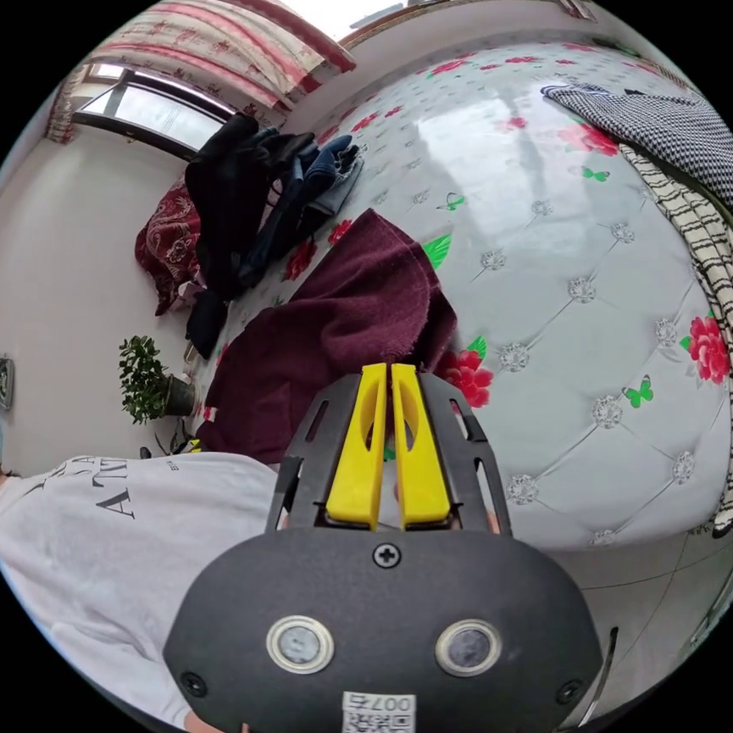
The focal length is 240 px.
**Question:** If you measured straight from the spot at pixel (453, 281) to the spot at pixel (314, 186) with a ruler, what would you get? Report lengths in inches.
**Answer:** 17.2in

**Question:** Along the viewing direction, how far away is the spot at pixel (510, 228)? Report lengths in inches.
**Answer:** 10.3in

**Question:** How do the spot at pixel (585, 419) and the spot at pixel (314, 186) compare, which is closer to the camera?
**Answer:** the spot at pixel (585, 419)

